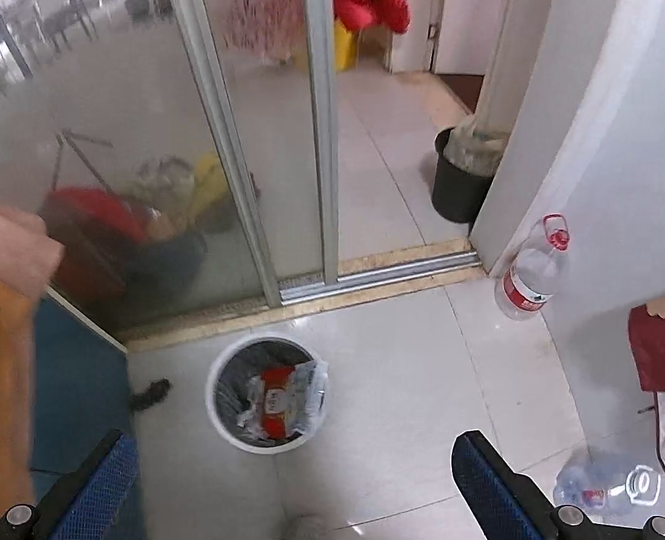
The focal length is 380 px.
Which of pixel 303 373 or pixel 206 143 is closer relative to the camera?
pixel 206 143

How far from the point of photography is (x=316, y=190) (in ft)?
2.686

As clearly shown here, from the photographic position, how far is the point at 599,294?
80.7 cm

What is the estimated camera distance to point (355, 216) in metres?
1.287

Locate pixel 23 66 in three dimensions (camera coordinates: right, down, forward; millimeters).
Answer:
(-420, -318, 349)

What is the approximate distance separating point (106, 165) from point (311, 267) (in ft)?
2.089

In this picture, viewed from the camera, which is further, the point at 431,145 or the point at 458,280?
the point at 431,145

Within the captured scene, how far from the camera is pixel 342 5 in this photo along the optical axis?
50.55 inches

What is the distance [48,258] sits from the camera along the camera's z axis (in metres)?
0.499

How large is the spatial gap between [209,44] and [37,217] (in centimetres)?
44.0

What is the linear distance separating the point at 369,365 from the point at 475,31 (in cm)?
184.8

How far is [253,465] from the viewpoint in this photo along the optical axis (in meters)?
0.852

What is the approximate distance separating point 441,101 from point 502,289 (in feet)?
3.587

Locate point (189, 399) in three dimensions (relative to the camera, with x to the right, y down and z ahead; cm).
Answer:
(-38.9, 34.7, 94.1)

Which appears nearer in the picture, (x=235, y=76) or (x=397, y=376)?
(x=235, y=76)

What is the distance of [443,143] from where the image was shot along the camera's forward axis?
1136 millimetres

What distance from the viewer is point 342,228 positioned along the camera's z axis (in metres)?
1.260
